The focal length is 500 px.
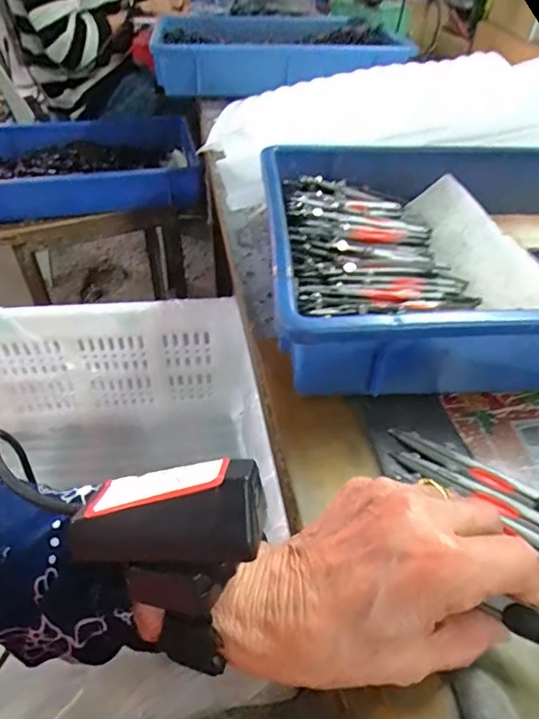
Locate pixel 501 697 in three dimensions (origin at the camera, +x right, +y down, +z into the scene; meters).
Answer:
(0.101, 0.148, 0.217)

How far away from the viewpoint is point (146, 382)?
26.67 inches

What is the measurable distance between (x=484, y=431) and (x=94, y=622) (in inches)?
10.07

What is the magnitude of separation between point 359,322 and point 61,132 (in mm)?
816

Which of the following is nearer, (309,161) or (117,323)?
(309,161)

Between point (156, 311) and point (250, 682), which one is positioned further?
point (156, 311)

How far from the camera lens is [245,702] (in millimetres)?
406

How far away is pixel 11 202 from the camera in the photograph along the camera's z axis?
0.78 meters

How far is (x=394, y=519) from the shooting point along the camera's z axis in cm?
18.9

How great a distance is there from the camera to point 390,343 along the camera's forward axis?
0.982 ft

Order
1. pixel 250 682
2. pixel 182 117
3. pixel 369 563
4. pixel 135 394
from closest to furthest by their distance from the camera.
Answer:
1. pixel 369 563
2. pixel 250 682
3. pixel 135 394
4. pixel 182 117

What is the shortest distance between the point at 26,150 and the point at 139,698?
858 mm

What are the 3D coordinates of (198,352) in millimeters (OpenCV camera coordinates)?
(-94, -9, 656)

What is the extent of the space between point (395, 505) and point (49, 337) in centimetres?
53.4

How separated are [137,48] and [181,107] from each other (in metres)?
0.39

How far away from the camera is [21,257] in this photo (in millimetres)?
823

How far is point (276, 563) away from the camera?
204 millimetres

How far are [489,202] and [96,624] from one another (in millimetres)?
507

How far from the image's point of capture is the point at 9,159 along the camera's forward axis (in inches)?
35.42

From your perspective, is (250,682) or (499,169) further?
(499,169)

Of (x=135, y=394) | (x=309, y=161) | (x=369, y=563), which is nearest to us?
(x=369, y=563)

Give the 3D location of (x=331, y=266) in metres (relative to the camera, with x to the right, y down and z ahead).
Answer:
(0.047, -0.070, 0.374)

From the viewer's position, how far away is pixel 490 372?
0.34 m
